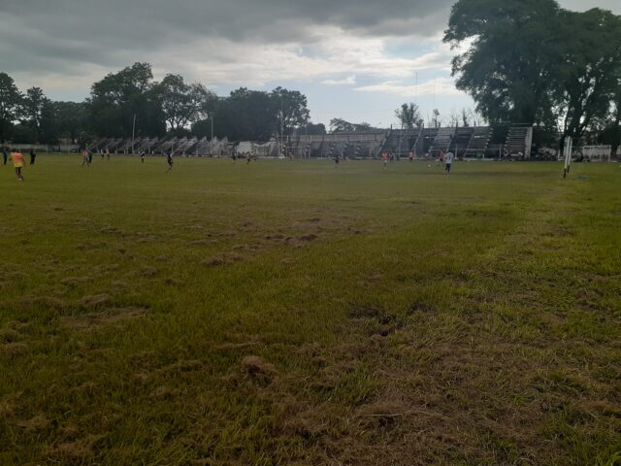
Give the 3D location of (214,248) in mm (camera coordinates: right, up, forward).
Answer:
(-1628, -256, 7613)

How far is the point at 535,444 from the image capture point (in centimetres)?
258

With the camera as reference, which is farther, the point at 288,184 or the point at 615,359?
the point at 288,184

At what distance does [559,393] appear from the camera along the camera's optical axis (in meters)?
3.10

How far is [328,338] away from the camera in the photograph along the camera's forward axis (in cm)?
392

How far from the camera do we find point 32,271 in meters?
5.98

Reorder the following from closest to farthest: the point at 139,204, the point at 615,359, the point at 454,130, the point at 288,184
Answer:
the point at 615,359 < the point at 139,204 < the point at 288,184 < the point at 454,130

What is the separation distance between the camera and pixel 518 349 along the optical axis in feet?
12.3

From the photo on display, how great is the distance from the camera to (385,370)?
343 centimetres

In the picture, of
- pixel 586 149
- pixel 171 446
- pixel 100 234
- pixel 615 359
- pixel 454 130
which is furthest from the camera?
pixel 454 130

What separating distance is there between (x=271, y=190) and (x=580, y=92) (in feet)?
208

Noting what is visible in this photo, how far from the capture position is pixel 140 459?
2422mm

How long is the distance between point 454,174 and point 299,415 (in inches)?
1224

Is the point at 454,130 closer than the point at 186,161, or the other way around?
the point at 186,161

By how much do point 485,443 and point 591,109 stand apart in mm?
75506

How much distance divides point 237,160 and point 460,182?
49.3 meters

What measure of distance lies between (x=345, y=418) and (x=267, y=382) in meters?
0.69

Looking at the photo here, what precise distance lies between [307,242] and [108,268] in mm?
3353

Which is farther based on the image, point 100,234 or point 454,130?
point 454,130

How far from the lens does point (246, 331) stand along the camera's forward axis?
13.2 feet

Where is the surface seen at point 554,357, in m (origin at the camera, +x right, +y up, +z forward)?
(1.96, -1.00, 3.59)

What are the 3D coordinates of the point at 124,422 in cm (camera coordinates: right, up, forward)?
(-112, -115, 270)

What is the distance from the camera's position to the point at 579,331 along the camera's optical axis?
408 cm
